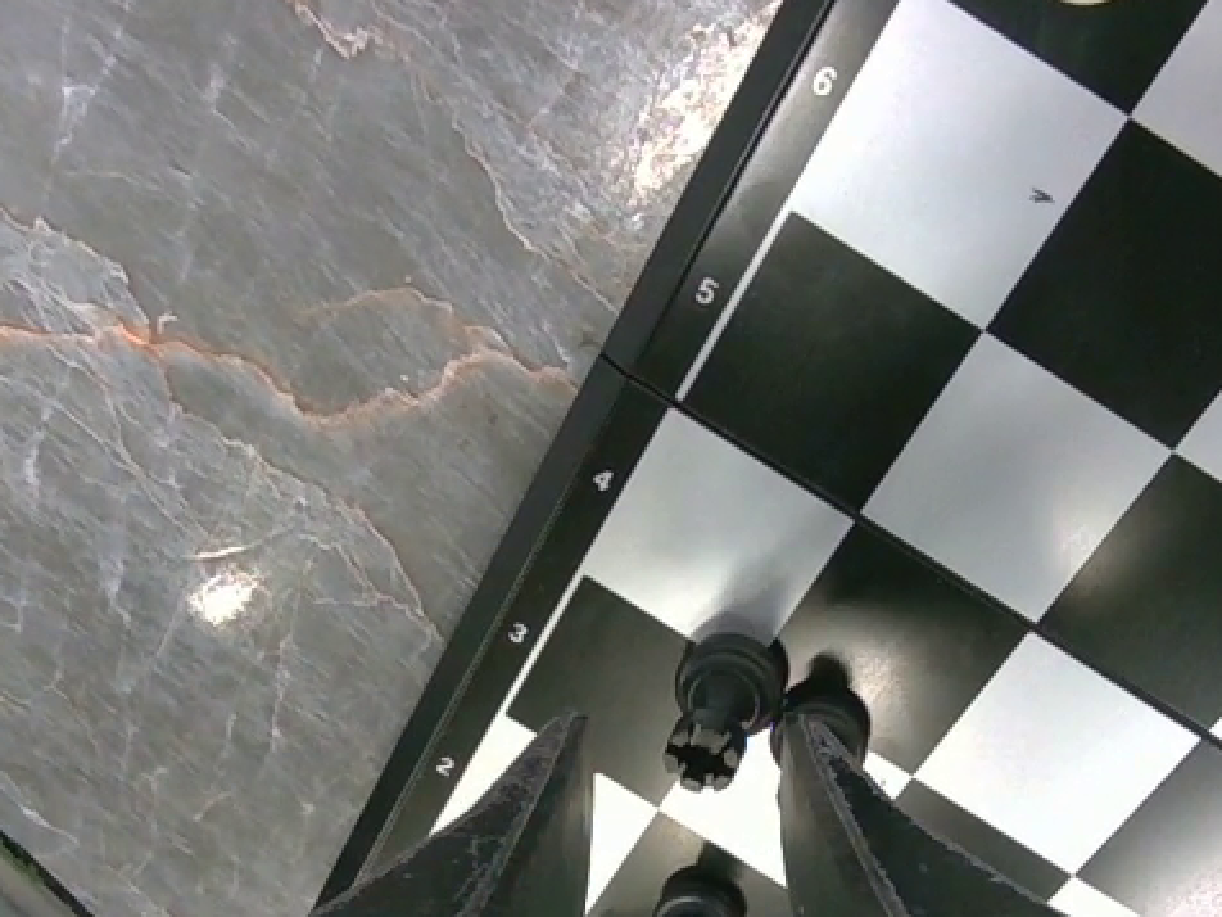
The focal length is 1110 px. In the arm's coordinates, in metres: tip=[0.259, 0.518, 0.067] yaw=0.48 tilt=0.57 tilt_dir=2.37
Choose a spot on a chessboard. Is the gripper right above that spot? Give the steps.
Chessboard: at (1092, 422)
Going straight down, the gripper lands at: (711, 678)
Offset right in the image ≈ 0.053 m
Offset up in the image ≈ 0.039 m
Image right, in the arm's axes = (cos(yaw), sin(yaw)) = (cos(0.48), sin(0.48)) = (0.887, 0.462)
Image up, in the arm's axes = (-sin(yaw), cos(yaw)) = (-0.462, 0.887)
Move = offset right × image right + offset up × image up = 0.053 × (0.887, 0.462) + 0.039 × (-0.462, 0.887) = (0.029, 0.059) m
Goal = tip + move = (0.259, 0.518) + (0.029, 0.059) = (0.288, 0.577) m
Length of the move = √(0.029² + 0.059²) = 0.066 m
Lined up (within 0.02 m)? 0.066 ≥ 0.02, so no
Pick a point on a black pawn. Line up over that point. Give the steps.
Black pawn: at (699, 910)
Going straight down, the gripper lands at: (711, 678)
Offset right in the image ≈ -0.004 m
Offset up in the image ≈ -0.049 m
Image right, in the arm's axes = (cos(yaw), sin(yaw)) = (cos(0.48), sin(0.48)) = (0.887, 0.462)
Image up, in the arm's axes = (-sin(yaw), cos(yaw)) = (-0.462, 0.887)
Move = offset right × image right + offset up × image up = -0.004 × (0.887, 0.462) + (-0.049) × (-0.462, 0.887) = (0.019, -0.045) m
Goal = tip + move = (0.259, 0.518) + (0.019, -0.045) = (0.278, 0.473) m
Length of the move = √(0.019² + (-0.045)²) = 0.049 m
Lined up before moving (within 0.02 m)? 0.049 ≥ 0.02, so no
